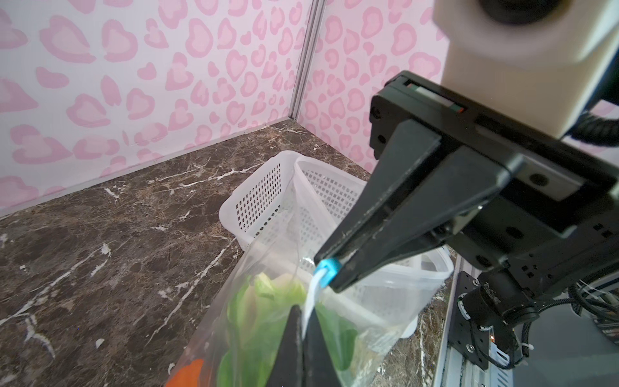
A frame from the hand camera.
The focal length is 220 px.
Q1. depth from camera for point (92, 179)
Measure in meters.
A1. About 0.48 m from the camera.

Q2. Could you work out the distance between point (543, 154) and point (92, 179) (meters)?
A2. Around 0.68 m, point to point.

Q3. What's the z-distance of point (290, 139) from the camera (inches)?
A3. Maybe 30 in.

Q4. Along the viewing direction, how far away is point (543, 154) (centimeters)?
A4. Looks like 9 cm.

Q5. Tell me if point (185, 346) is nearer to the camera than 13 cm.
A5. Nope.

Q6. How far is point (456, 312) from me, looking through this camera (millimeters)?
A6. Around 458 mm.

